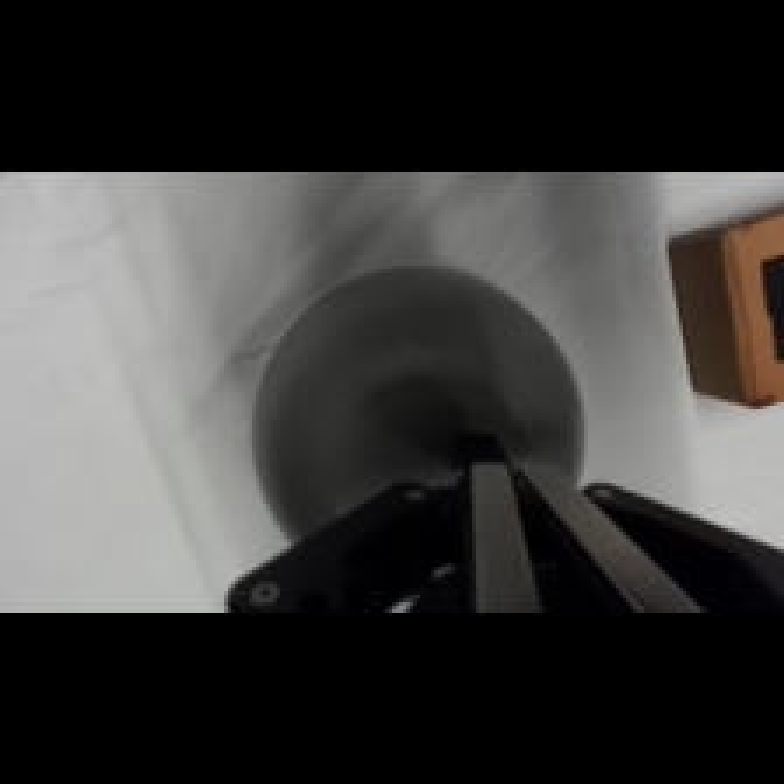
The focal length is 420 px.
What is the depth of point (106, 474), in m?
0.231
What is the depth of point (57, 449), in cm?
22.7
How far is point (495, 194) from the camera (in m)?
0.215
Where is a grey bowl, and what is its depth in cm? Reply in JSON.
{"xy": [376, 404], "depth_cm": 16.7}
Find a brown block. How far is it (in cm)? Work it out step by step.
Position in the image: (736, 306)
Edge pixels: (726, 225), (726, 400)
Size in the image = 400 - 225 = 175 px
Actual size ≈ 8.7 cm
Depth = focal length * actual size / size in the image = 420 * 8.7 / 175 = 20.9 cm
